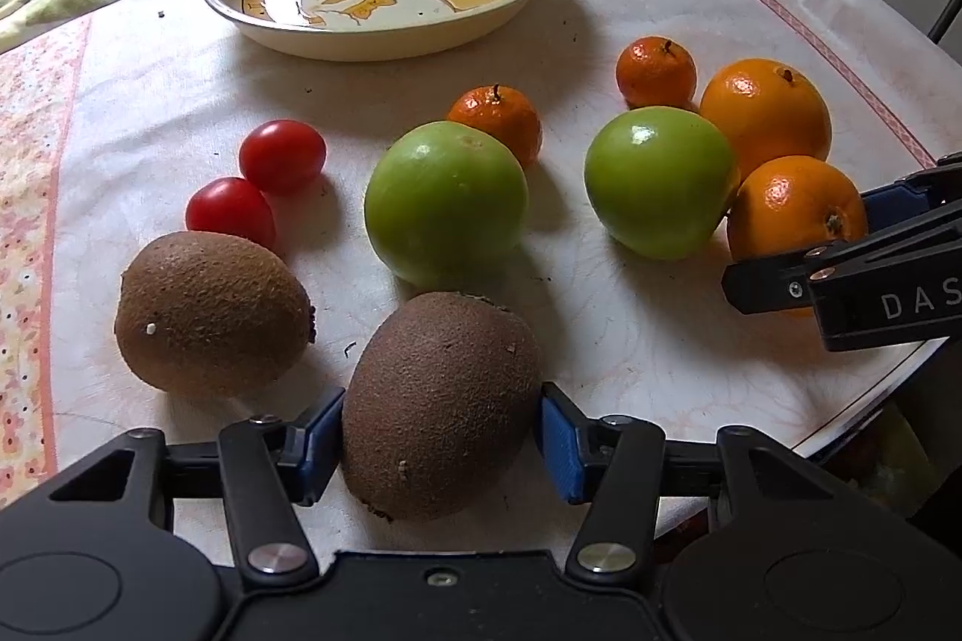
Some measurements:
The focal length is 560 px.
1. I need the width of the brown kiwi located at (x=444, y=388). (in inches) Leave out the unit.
1.7
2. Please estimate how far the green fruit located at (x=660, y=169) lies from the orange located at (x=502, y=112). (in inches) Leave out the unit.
2.4
